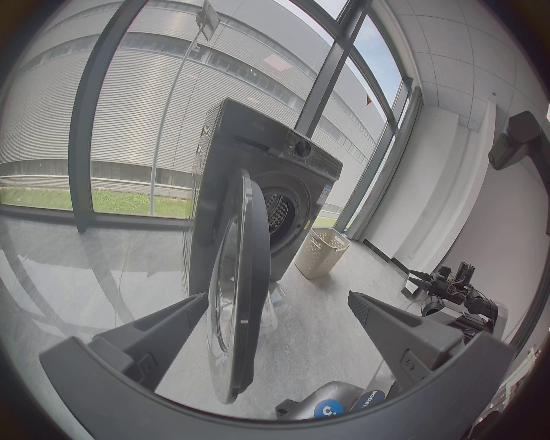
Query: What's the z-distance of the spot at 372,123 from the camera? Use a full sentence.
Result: From the viewpoint of this photo, the spot at 372,123 is 1.478 m away.
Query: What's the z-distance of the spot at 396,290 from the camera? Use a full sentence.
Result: From the viewpoint of this photo, the spot at 396,290 is 1.426 m away.
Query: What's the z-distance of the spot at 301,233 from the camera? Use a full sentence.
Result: From the viewpoint of this photo, the spot at 301,233 is 0.786 m away.
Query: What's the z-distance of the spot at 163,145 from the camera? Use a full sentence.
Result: From the viewpoint of this photo, the spot at 163,145 is 0.739 m away.
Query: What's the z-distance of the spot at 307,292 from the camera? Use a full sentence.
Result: From the viewpoint of this photo, the spot at 307,292 is 0.994 m away.
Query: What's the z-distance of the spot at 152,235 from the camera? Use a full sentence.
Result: From the viewpoint of this photo, the spot at 152,235 is 0.847 m away.
